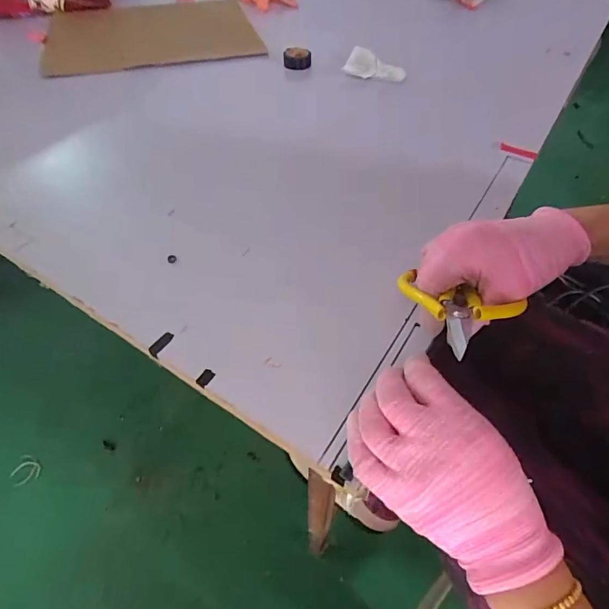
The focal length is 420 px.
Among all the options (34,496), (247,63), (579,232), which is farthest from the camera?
(34,496)

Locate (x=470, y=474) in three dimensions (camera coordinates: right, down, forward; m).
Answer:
(0.095, 0.096, 0.243)

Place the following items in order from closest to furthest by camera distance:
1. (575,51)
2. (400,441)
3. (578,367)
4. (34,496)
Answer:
(400,441)
(578,367)
(34,496)
(575,51)

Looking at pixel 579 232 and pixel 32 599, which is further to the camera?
pixel 32 599

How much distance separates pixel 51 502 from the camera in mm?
925

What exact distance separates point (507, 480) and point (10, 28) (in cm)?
112.4

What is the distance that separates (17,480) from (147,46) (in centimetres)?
98.1

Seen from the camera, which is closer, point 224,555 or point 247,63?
point 247,63

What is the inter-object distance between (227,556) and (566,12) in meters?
1.629

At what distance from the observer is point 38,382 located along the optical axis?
3.492 feet

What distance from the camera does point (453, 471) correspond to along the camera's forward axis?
0.242 m

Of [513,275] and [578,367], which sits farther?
[578,367]

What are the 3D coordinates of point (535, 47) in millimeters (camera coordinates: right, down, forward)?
(678, -754, 1154)

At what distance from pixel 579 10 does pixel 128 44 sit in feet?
3.968

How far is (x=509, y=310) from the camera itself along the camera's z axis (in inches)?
11.67

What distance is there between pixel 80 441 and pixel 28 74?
76.3 centimetres

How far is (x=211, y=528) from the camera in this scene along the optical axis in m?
0.953

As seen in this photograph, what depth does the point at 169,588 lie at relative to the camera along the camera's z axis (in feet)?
2.910

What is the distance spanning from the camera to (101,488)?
37.07 inches

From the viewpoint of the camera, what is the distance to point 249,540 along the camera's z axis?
3.142 feet

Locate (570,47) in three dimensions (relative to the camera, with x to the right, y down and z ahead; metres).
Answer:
(0.805, -0.777, 1.189)

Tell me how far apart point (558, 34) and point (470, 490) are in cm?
142.3
